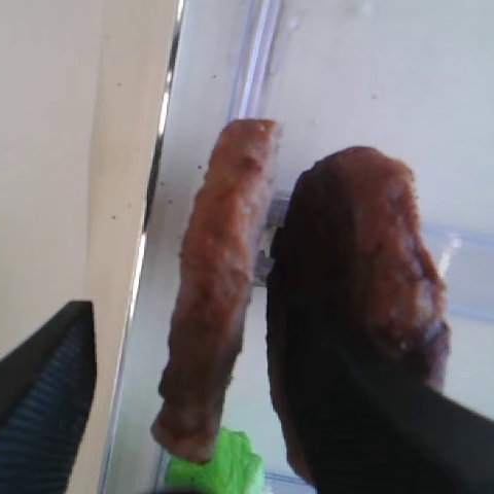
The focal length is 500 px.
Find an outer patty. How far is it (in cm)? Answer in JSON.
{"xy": [232, 205], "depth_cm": 10.4}
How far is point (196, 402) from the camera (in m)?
0.109
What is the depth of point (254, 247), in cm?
10.4
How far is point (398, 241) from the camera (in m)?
0.100
